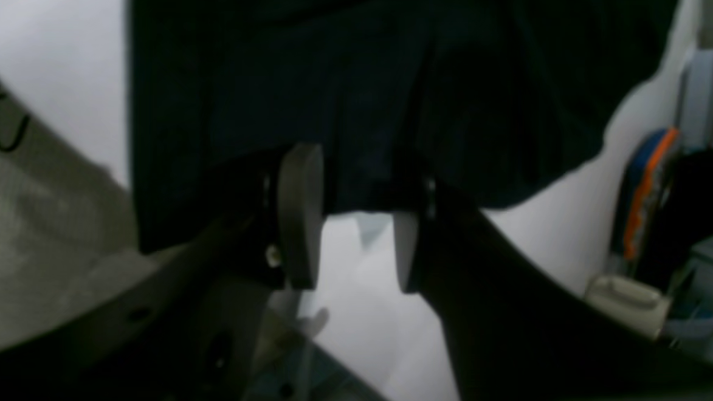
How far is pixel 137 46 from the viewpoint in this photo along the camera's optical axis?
109mm

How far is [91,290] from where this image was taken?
64.2 cm

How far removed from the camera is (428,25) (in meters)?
0.17

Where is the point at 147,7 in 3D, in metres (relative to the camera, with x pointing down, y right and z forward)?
(-0.063, -0.069, 0.107)

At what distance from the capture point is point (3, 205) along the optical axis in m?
0.53

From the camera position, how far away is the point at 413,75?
6.82 inches

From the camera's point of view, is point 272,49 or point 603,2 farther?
point 603,2

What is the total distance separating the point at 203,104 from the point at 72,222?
66.8 centimetres

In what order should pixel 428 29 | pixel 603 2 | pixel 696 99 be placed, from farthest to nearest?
pixel 696 99, pixel 603 2, pixel 428 29

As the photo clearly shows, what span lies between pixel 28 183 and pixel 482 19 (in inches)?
28.48

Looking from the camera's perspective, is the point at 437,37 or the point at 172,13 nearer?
the point at 172,13

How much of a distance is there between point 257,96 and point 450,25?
11.5 centimetres

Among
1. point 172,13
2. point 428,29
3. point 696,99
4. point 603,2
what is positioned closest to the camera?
point 172,13

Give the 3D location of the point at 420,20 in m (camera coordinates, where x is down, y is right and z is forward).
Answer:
(-0.091, 0.032, 0.167)

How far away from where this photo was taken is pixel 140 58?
4.35 inches

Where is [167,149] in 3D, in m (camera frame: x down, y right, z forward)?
(-0.019, -0.069, 0.121)

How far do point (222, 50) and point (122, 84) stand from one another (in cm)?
3.5

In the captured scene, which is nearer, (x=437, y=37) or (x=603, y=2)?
(x=437, y=37)

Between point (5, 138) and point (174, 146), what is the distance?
0.64 metres

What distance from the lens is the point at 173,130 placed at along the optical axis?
0.395 feet

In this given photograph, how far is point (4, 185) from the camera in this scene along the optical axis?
528 mm

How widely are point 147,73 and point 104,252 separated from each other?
69.3cm

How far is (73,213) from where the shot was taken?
59.7cm
